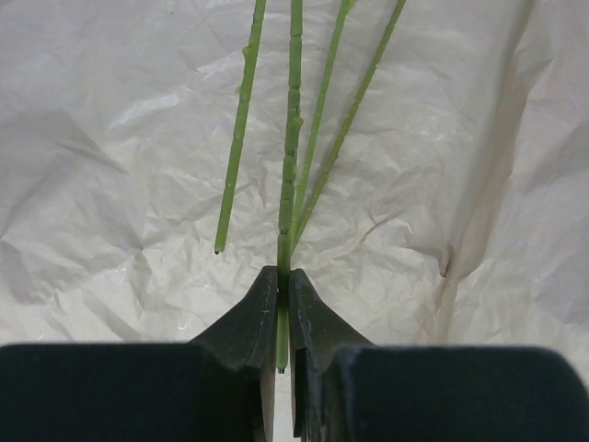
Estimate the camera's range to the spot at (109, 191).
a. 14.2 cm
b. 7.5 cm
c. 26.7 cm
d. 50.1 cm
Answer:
c
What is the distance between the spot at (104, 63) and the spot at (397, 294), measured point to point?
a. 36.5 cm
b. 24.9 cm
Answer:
b
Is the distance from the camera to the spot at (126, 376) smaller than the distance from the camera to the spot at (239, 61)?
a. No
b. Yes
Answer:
b
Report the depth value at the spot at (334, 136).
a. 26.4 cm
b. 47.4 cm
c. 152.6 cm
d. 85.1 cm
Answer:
a
